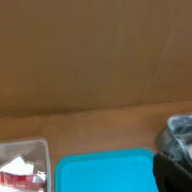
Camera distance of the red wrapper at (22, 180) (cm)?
43.5 cm.

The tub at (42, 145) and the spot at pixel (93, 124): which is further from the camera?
The spot at pixel (93, 124).

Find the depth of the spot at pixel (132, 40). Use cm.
48.6 cm.

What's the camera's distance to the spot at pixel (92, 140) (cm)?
57.9 cm.

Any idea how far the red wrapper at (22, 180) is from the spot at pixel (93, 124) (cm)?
29.1 cm.

